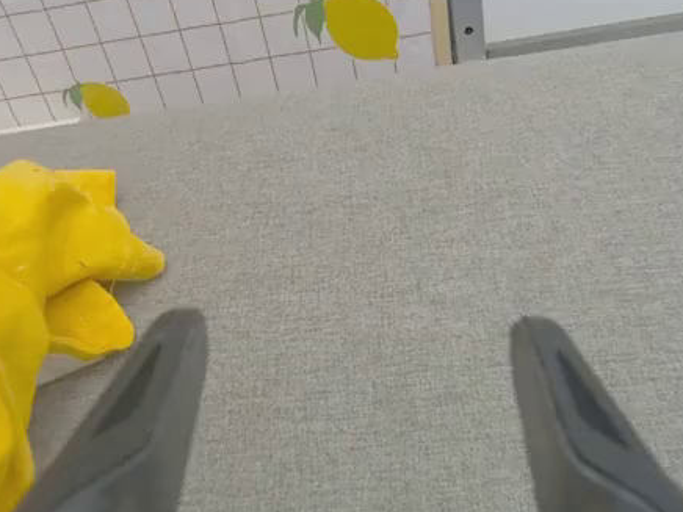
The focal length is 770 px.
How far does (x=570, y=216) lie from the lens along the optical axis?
0.947ft

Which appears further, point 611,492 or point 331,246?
point 331,246

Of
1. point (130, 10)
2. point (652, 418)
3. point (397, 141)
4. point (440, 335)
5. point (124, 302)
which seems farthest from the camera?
point (130, 10)

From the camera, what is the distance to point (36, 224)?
250 mm

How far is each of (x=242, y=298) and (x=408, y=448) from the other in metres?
0.090

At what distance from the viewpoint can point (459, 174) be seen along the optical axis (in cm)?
32.3

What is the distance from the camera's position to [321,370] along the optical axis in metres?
0.246

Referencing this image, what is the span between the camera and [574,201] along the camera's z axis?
29.7cm

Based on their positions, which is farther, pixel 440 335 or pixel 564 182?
pixel 564 182

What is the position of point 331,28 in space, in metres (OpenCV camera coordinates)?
(-0.010, -0.268, 0.914)

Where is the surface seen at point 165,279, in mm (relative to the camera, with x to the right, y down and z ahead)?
(-67, 9, 296)

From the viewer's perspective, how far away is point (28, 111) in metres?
0.986

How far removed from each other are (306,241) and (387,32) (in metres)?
0.669

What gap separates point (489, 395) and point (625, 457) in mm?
148

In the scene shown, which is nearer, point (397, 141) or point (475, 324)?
point (475, 324)

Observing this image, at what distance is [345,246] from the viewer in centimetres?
29.4

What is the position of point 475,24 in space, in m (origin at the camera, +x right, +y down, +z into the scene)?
(0.187, -0.319, 1.070)

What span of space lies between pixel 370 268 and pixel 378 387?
0.057 m

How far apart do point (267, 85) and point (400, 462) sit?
79.7cm

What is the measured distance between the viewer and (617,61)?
39.2 cm

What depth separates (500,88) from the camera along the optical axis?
38.6 cm

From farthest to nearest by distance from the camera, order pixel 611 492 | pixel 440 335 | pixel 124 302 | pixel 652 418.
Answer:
1. pixel 124 302
2. pixel 440 335
3. pixel 652 418
4. pixel 611 492

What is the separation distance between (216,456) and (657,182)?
7.67 inches
